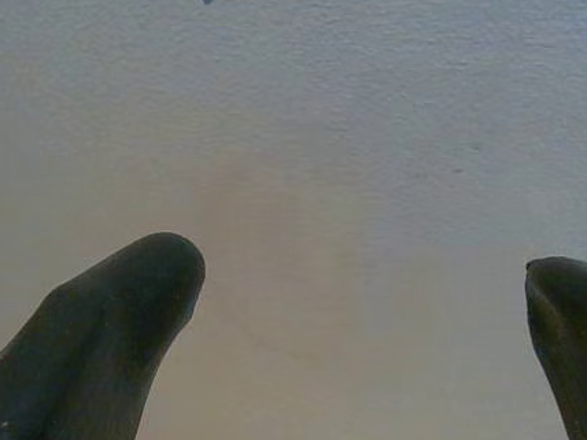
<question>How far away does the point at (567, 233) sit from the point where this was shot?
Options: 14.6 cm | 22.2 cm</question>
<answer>22.2 cm</answer>
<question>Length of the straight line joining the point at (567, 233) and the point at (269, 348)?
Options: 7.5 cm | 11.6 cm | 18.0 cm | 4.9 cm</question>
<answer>18.0 cm</answer>
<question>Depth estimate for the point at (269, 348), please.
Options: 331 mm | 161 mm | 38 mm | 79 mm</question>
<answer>331 mm</answer>
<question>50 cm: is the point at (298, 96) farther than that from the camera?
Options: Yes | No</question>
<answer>No</answer>
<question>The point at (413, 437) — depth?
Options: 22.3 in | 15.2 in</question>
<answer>15.2 in</answer>
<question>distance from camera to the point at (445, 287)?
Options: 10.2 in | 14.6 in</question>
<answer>10.2 in</answer>
